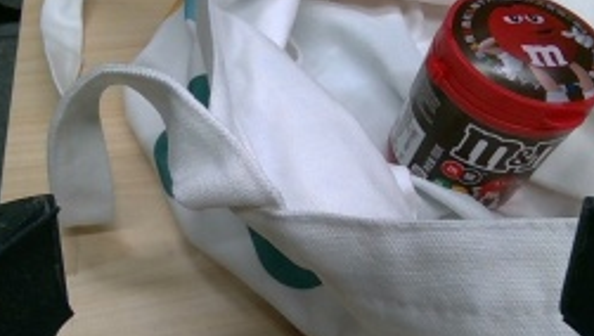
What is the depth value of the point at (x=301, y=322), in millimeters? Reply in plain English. Around 194 mm.
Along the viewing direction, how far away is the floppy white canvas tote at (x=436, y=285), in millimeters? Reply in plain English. I'd estimate 129 mm.
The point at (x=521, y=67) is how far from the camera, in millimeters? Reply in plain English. 186 mm, roughly.
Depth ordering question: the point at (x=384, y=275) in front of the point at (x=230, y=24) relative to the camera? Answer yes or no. yes
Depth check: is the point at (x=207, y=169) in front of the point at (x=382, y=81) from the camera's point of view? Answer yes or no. yes
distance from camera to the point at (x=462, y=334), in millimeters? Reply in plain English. 130 mm or so.
